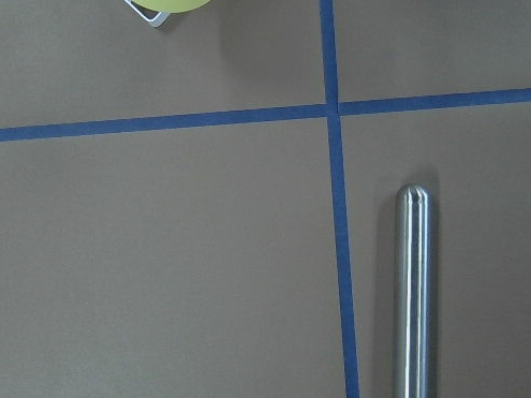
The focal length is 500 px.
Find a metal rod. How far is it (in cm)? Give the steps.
Position in the image: (411, 367)
Edges: (396, 310), (428, 311)
Size in pixels = sqrt((428 - 396)^2 + (311 - 310)^2) = 32 px
Actual size ≈ 2.2 cm
Depth = focal length * actual size / size in pixels = 500 * 2.2 / 32 = 34.4 cm
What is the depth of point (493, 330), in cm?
37.0
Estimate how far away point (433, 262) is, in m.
0.37
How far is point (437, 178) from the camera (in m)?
0.37
